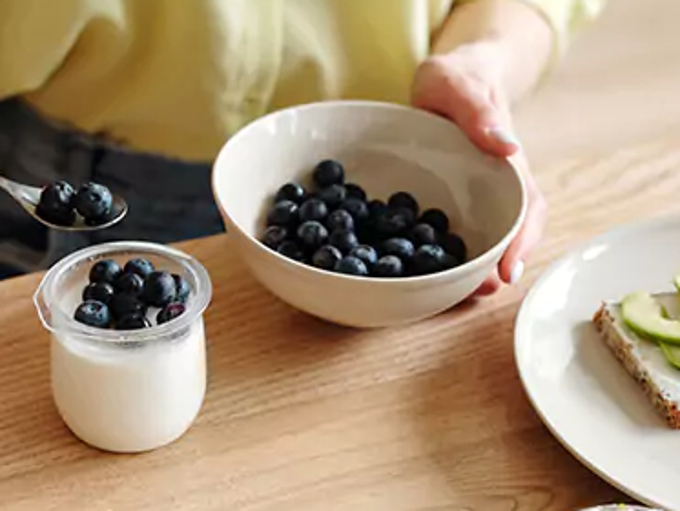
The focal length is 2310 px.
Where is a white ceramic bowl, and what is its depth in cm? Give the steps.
Position in the image: (381, 174)
Edge pixels: (214, 181), (520, 221)
Size in pixels = √((520 - 214)² + (221 - 181)²) = 309 px
Physical size ≈ 14.0 cm
Distance from the camera = focal length · physical size / size in pixels = 2310 · 14.0 / 309 = 104.7 cm
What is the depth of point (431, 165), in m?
1.062
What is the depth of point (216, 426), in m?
0.973
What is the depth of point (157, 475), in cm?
94.9
